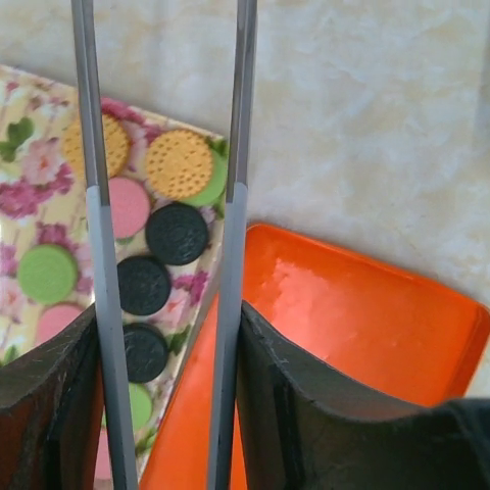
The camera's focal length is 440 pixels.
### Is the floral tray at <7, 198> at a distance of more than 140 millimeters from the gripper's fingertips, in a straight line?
Yes

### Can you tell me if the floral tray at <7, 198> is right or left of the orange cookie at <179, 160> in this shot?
Left

